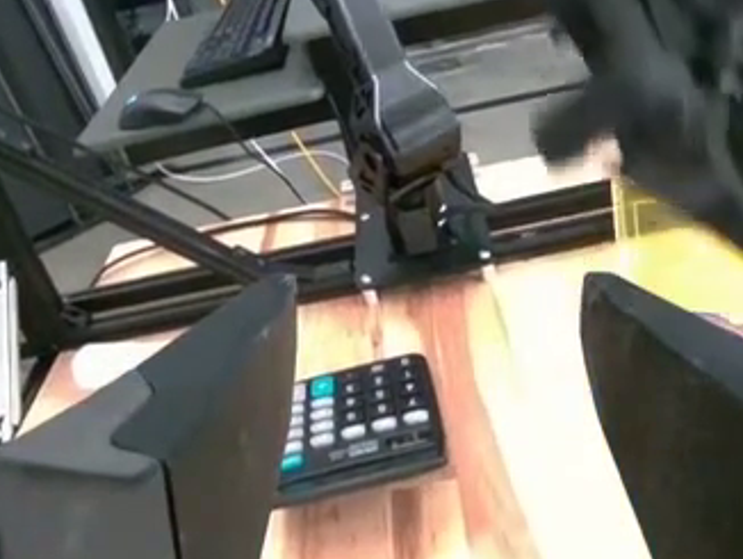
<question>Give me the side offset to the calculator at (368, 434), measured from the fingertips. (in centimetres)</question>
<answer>1.8 cm to the left.</answer>
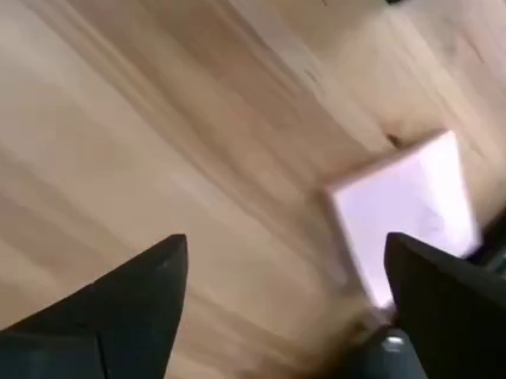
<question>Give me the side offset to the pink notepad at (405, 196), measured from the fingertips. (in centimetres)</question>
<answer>7.3 cm to the right.</answer>
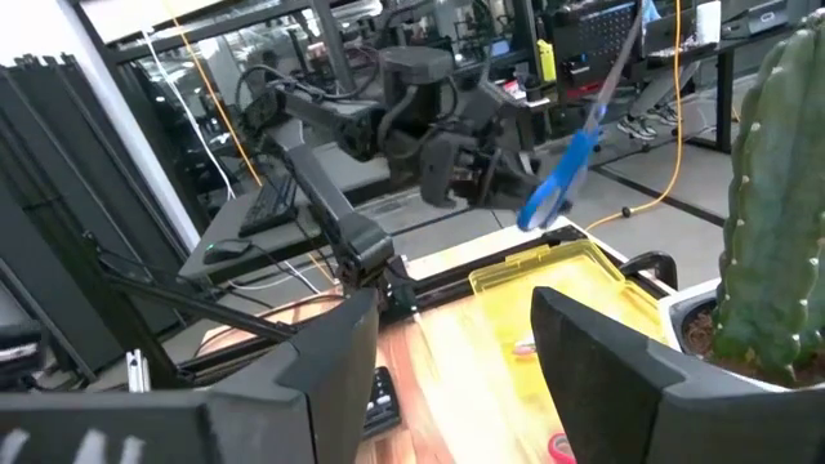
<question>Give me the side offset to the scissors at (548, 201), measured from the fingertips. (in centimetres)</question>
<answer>9.6 cm to the right.</answer>
